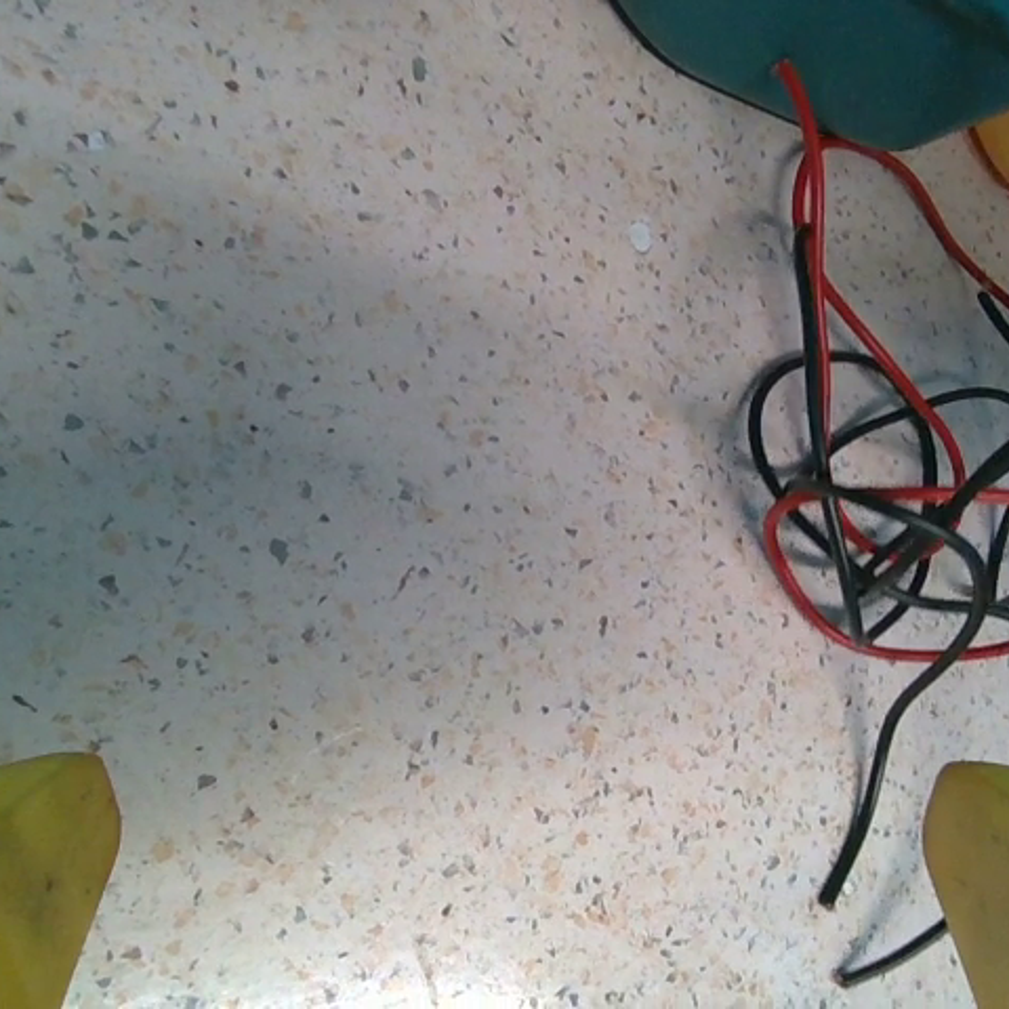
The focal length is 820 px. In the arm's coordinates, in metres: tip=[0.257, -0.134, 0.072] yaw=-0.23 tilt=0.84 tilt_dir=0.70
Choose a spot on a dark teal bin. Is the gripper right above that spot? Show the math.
Dark teal bin: at (900, 74)
Where the gripper would land: (326, 744)
Error right in the picture ≈ 0.123 m
Error up in the picture ≈ 0.154 m
Picture right, in the arm's axes = (cos(yaw), sin(yaw)) = (cos(-0.23), sin(-0.23)) = (0.974, -0.228)
Picture up, in the arm's axes = (-sin(yaw), cos(yaw)) = (0.228, 0.974)
Move = error right × picture right + error up × picture up = 0.123 × (0.974, -0.228) + 0.154 × (0.228, 0.974) = (0.155, 0.122) m
Target = tip + move = (0.257, -0.134) + (0.155, 0.122) = (0.412, -0.012) m
Length of the move = √(0.155² + 0.122²) = 0.197 m
Lined up (within 0.02 m)? 0.197 ≥ 0.02, so no
